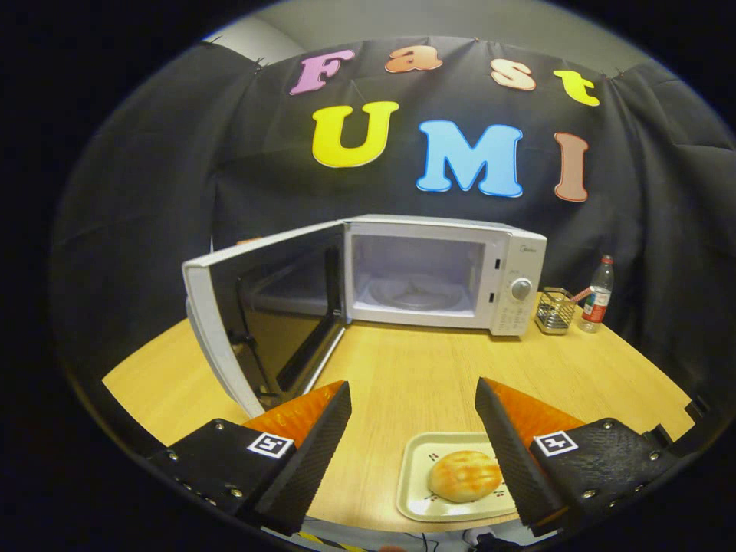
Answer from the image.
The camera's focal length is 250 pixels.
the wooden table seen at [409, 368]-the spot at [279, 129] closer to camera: the wooden table seen at [409, 368]
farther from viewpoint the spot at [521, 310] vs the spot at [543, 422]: the spot at [521, 310]
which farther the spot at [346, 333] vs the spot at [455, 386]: the spot at [346, 333]
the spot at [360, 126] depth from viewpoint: 722 mm
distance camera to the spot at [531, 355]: 375 mm
